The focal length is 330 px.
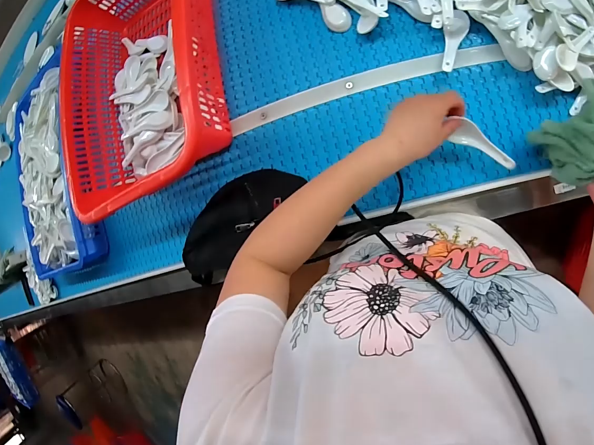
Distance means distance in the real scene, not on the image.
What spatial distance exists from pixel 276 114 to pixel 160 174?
0.722 ft

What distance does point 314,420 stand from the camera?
17.2 centimetres

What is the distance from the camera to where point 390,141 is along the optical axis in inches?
13.87

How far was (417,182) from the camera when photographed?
1.551ft

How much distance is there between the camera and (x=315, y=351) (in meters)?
0.217

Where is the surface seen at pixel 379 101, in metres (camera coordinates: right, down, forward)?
(0.122, -0.190, 0.473)

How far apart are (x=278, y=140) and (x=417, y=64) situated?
25.9cm

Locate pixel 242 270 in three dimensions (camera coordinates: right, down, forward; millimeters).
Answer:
(-61, 52, 351)

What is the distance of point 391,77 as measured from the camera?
458mm

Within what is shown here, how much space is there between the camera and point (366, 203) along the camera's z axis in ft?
1.667

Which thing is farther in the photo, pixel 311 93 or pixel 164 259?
pixel 164 259

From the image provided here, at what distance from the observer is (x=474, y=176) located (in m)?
0.440

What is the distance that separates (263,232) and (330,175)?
0.098 meters

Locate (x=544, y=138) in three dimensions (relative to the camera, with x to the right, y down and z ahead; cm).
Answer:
(31.3, -11.5, 32.2)

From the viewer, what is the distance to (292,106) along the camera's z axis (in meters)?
0.523

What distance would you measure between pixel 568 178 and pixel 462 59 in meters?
0.249

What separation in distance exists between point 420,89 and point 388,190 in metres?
0.169

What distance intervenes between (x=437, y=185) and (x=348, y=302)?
0.305 meters

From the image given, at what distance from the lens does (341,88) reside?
49.0 centimetres
